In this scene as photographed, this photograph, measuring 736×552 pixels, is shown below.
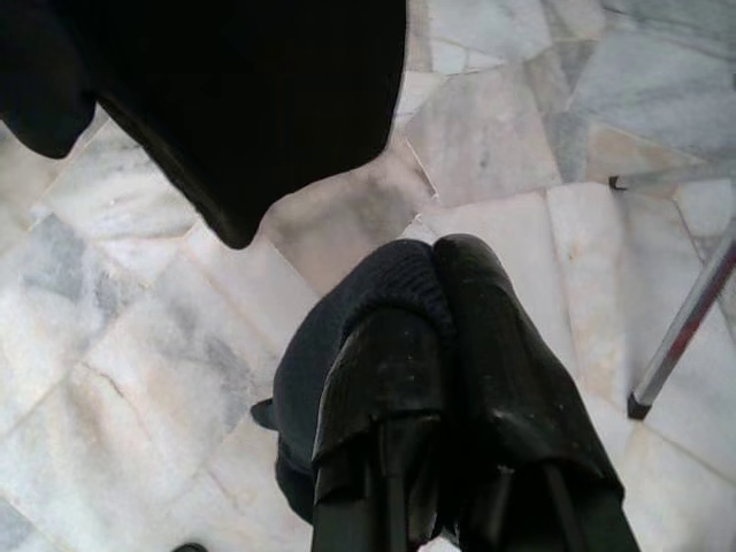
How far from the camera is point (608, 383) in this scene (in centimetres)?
71.8

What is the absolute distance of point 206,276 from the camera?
797 millimetres

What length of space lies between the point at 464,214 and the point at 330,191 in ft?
0.805

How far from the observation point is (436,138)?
2.992ft

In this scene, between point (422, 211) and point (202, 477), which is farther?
point (422, 211)

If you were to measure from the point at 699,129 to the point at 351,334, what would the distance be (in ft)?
3.566

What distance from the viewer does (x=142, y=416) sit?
0.709 meters

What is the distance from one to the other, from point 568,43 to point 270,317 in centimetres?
85.0

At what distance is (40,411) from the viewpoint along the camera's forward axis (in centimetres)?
71.7

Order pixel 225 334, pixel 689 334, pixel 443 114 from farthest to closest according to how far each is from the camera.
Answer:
1. pixel 443 114
2. pixel 225 334
3. pixel 689 334

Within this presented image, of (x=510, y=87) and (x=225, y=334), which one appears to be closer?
(x=225, y=334)

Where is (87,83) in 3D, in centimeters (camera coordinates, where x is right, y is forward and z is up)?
(-21.0, 34.7, 13.9)

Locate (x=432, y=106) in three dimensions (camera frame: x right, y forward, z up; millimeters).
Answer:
(127, 946, 331)

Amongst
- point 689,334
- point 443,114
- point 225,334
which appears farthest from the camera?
point 443,114

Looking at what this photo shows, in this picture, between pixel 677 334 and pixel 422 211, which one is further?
pixel 422 211

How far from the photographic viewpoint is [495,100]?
949mm

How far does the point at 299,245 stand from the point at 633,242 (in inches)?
22.82

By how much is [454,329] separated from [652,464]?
2.527 ft

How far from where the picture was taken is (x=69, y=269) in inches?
31.93

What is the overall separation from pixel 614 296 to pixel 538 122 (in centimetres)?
37.1

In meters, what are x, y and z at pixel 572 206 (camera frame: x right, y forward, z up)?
(0.364, 0.846, 0.116)

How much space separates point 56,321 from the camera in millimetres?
774

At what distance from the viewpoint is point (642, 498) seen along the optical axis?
2.150ft
